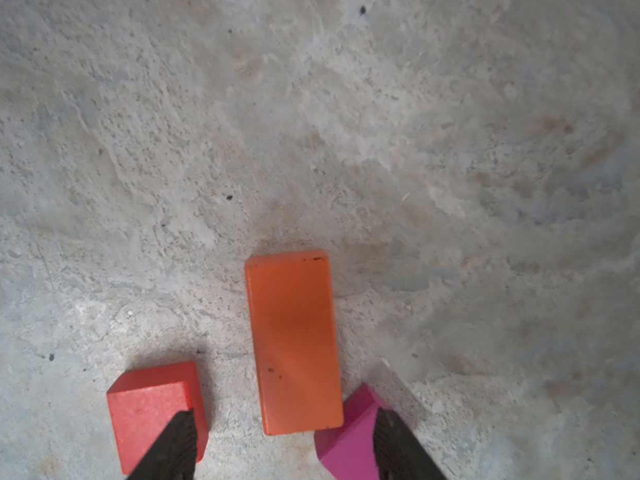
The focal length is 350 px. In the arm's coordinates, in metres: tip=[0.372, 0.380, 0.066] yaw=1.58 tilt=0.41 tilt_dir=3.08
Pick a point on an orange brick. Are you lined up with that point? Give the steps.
Orange brick: at (296, 341)
Going straight down, the gripper lands at: (276, 378)
Gap right in the picture ≈ 0.006 m
Gap up in the picture ≈ 0.013 m
Picture right, in the arm's axes = (cos(yaw), sin(yaw)) = (cos(1.58), sin(1.58)) = (-0.009, 1.000)
Picture up, in the arm's axes = (-sin(yaw), cos(yaw)) = (-1.000, -0.009)
Move = gap right × picture right + gap up × picture up = 0.006 × (-0.009, 1.000) + 0.013 × (-1.000, -0.009) = (-0.013, 0.006) m
Goal = tip + move = (0.372, 0.380) + (-0.013, 0.006) = (0.359, 0.386) m
Distance to move = √((-0.013)² + 0.006²) = 0.014 m
Lined up (within 0.02 m)? 0.014 < 0.02, so yes
